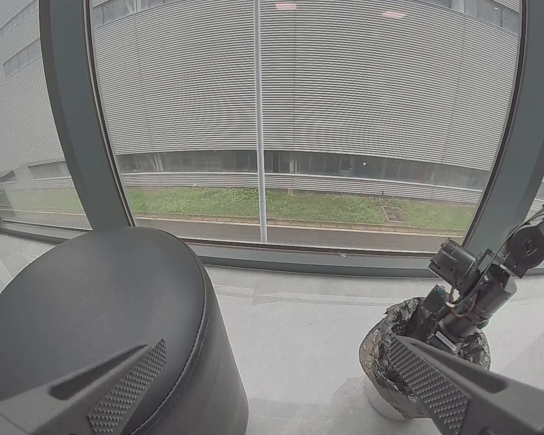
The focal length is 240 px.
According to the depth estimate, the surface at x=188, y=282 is 24.0 cm from the camera.
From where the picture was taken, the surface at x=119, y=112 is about 71.0 cm away.
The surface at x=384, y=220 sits 79.9 cm from the camera.
